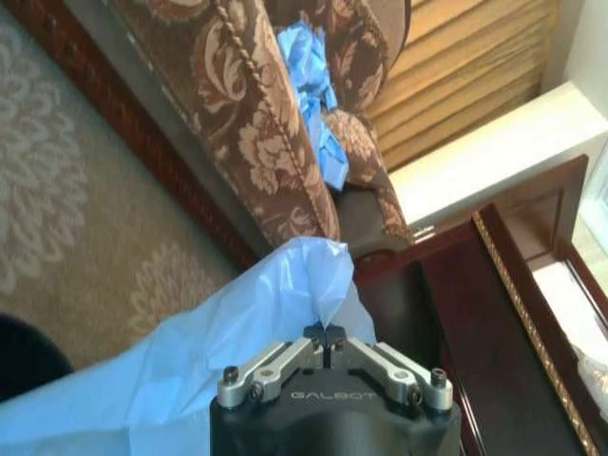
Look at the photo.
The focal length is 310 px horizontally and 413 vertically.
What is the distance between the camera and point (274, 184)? 84.2 centimetres
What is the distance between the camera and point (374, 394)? 12.6 centimetres
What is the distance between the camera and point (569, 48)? 260.5 centimetres
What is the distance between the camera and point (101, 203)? 73.1 centimetres
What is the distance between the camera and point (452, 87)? 294.9 centimetres
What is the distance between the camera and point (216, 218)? 98.6 centimetres
